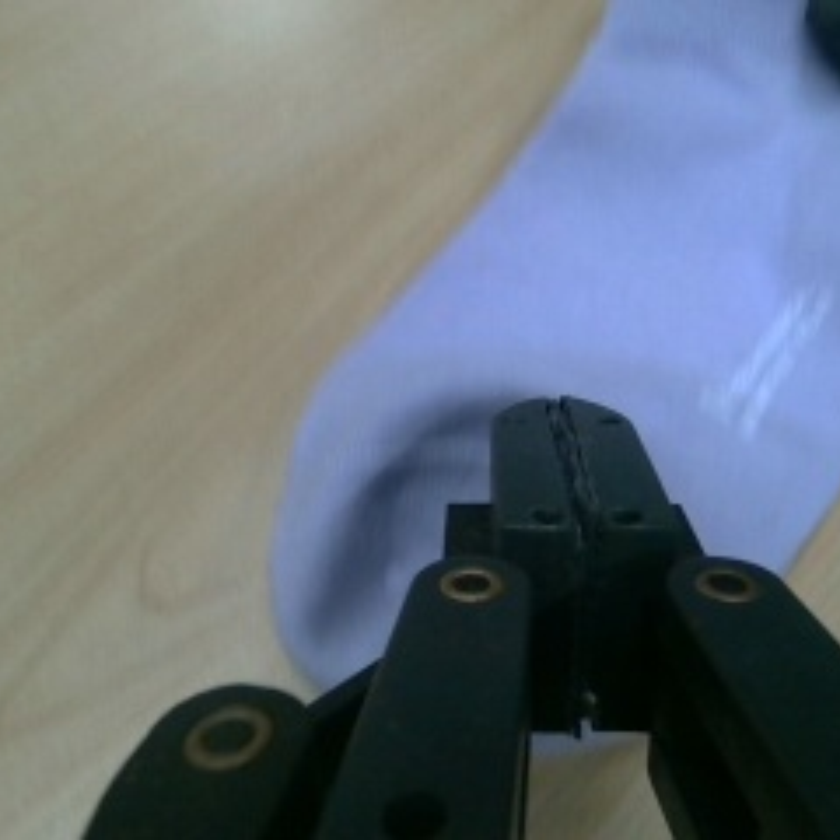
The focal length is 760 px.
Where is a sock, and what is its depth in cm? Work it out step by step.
Location: (677, 316)
Opposite edges: (459, 237), (835, 493)
Size in pixels = sqrt((835 - 459)^2 + (493 - 237)^2) = 455 px
Real size ≈ 8.5 cm
Distance = focal length * real size / size in pixels = 760 * 8.5 / 455 = 14.2 cm
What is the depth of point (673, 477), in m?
0.120
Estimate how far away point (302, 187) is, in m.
0.162
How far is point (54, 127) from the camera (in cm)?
16.6
